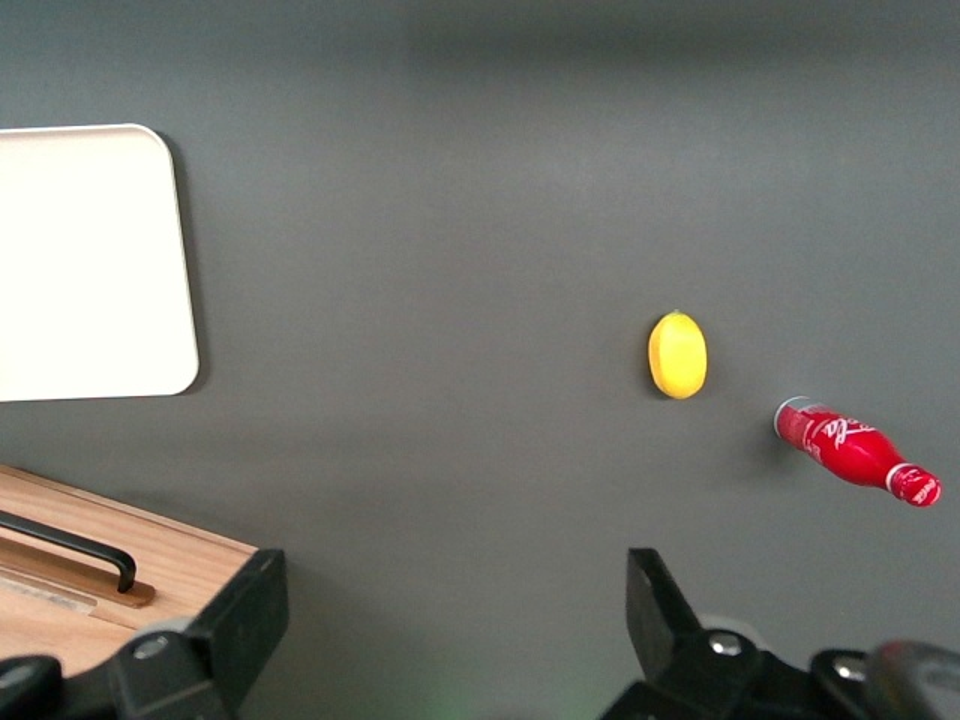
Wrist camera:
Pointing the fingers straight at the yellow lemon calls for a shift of 184 mm right and 8 mm up.
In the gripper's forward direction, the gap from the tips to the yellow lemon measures 390 mm.
